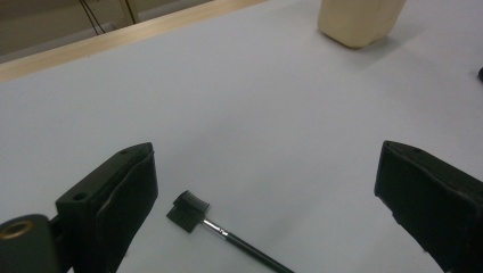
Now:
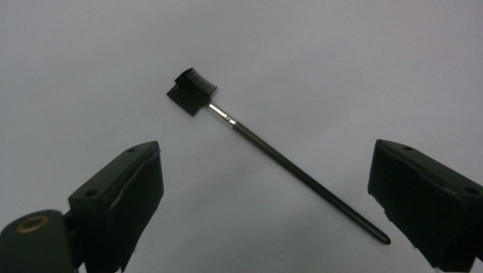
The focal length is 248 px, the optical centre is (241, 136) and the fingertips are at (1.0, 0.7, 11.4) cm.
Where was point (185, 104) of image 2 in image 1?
[182, 222]
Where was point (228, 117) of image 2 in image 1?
[221, 230]
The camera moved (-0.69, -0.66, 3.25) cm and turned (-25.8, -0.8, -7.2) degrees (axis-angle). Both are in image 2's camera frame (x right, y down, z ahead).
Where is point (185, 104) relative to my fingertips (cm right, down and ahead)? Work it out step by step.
Match in image 1: (182, 222)
Lens distortion: small
Corrected for the turn = (182, 222) rotated by (25.8, 0.8, 7.2) degrees = (185, 100)
Shift in y = 100 - 104 = -4 px, too small to triangulate
Estimated depth ~ 16.0 cm
Right of the camera = (x - centre x) * depth / focal length = (185 - 241) * 16.0 / 248 = -3.6 cm
Down from the camera = (y - centre y) * depth / focal length = (104 - 136) * 16.0 / 248 = -2.1 cm
Offset = (right, down, depth) - fingertips = (-3.6, -2.1, 16.0) - (1.0, 0.7, 11.4) = (-4.6, -2.8, 4.6) cm
Between the fingers? no
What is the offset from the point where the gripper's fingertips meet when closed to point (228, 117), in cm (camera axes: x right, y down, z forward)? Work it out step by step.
Match in image 1: (221, 230)
Lens distortion: small
Corrected for the turn = (221, 230) rotated by (25.8, 0.8, 7.2) degrees = (222, 112)
Shift in x = 222 - 228 = -6 px, too small to triangulate
Estimated depth ~ 16.1 cm
Right of the camera = (x - centre x) * depth / focal length = (228 - 241) * 16.1 / 248 = -0.8 cm
Down from the camera = (y - centre y) * depth / focal length = (117 - 136) * 16.1 / 248 = -1.2 cm
Offset = (right, down, depth) - fingertips = (-0.8, -1.2, 16.1) - (1.0, 0.7, 11.4) = (-1.8, -1.9, 4.7) cm
Between the fingers? no
